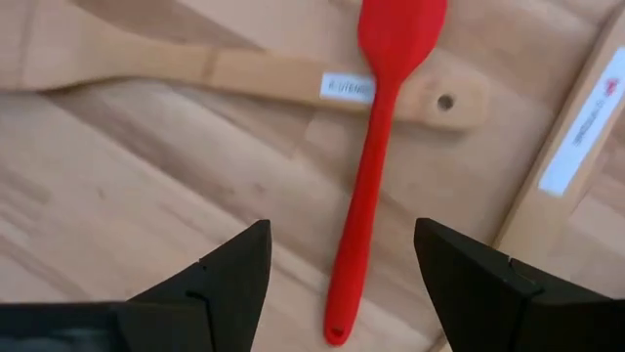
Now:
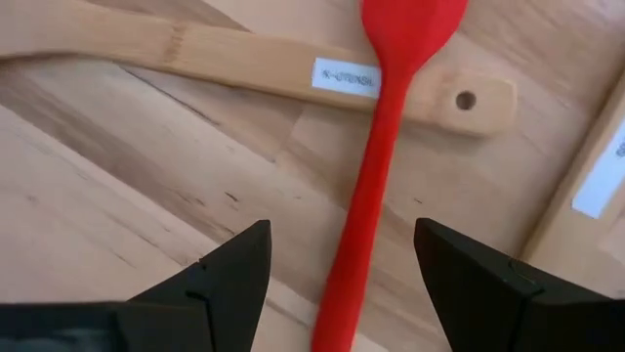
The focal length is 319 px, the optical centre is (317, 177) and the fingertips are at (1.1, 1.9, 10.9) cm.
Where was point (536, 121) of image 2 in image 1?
[507, 118]
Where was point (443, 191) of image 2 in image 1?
[431, 178]
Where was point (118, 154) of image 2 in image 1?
[167, 155]
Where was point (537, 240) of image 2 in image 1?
[510, 219]
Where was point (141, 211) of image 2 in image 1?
[185, 201]
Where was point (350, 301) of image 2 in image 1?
[355, 276]
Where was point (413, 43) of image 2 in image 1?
[400, 57]
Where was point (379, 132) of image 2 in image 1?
[374, 131]
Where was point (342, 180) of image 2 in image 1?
[347, 172]
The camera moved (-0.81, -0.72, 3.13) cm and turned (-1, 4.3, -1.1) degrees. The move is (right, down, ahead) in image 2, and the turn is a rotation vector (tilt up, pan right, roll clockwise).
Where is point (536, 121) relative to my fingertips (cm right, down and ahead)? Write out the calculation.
In image 1: (507, 118)
Lens distortion: small
Corrected for the turn = (507, 118) rotated by (1, -4.3, 1.1) degrees = (478, 118)
Disparity in x = 478 - 536 = -58 px
Pixels from centre = 478 - 317 = 161 px
Depth = (focal length · move right - pixels from centre · move ahead) / disparity = (319 · (-0.81) - 161 · 3.13) / (-58) = (-258.39 - 503.93) / (-58) = -762.32 / (-58) = 13.1 cm
Right of the camera = (x - centre x) · depth / focal length = (536 - 317) · 13.1 / 319 = 9.0 cm
Down from the camera = (y - centre y) · depth / focal length = (121 - 177) · 13.1 / 319 = -2.3 cm
Offset = (right, down, depth) - fingertips = (9.0, -2.3, 13.1) - (1.1, 1.9, 10.9) = (7.9, -4.2, 2.2) cm
Between the fingers? no
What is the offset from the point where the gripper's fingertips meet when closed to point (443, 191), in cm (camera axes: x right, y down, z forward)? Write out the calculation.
In image 1: (431, 178)
Lens distortion: small
Corrected for the turn = (431, 178) rotated by (1, -4.3, 1.1) degrees = (405, 174)
Disparity in x = 405 - 443 = -38 px
Pixels from centre = 405 - 317 = 88 px
Depth = (focal length · move right - pixels from centre · move ahead) / disparity = (319 · (-0.81) - 88 · 3.13) / (-38) = (-258.39 - 275.44) / (-38) = -533.83 / (-38) = 14.0 cm
Right of the camera = (x - centre x) · depth / focal length = (443 - 317) · 14.0 / 319 = 5.5 cm
Down from the camera = (y - centre y) · depth / focal length = (191 - 177) · 14.0 / 319 = 0.6 cm
Offset = (right, down, depth) - fingertips = (5.5, 0.6, 14.0) - (1.1, 1.9, 10.9) = (4.4, -1.3, 3.1) cm
Between the fingers? no
